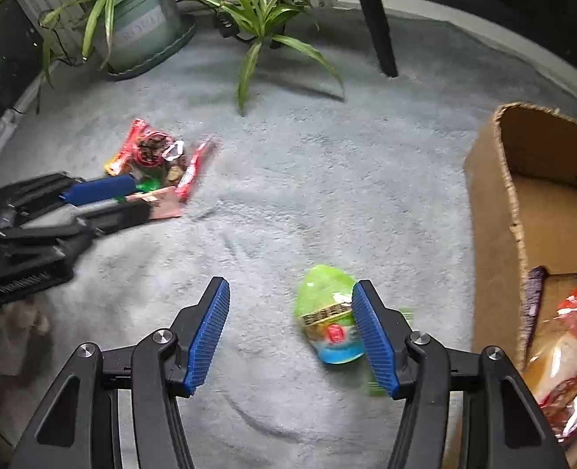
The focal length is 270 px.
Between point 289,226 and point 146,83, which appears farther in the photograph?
point 146,83

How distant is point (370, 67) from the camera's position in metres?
0.21

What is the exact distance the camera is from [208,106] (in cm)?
22.0

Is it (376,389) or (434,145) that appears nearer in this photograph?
(376,389)

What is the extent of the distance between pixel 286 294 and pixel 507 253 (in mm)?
119

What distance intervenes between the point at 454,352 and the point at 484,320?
0.197 ft

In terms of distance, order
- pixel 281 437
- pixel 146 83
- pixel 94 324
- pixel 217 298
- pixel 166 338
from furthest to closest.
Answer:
pixel 146 83
pixel 94 324
pixel 281 437
pixel 217 298
pixel 166 338

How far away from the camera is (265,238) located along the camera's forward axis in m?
0.17

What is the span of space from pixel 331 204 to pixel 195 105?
0.537 feet

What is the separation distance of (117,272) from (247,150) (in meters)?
0.14

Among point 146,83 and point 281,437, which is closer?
point 281,437

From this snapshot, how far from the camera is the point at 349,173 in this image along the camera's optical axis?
17.3cm

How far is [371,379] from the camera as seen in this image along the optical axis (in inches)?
5.08

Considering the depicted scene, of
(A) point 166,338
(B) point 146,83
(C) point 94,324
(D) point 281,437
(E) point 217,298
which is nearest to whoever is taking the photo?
(A) point 166,338

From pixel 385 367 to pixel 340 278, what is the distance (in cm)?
6.5

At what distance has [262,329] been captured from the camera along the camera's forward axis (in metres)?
0.15

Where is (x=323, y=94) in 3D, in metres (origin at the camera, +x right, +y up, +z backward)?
(0.029, 0.115, -0.201)

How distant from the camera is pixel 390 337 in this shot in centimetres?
7.9

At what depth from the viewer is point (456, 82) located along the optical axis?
187mm

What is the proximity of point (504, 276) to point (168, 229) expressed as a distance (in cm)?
20.5

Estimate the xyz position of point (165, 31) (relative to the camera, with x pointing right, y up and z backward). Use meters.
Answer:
(-0.159, 0.257, -0.248)

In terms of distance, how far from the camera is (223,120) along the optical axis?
210 millimetres

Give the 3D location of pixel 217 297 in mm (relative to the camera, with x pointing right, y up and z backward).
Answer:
(-28, -25, -104)
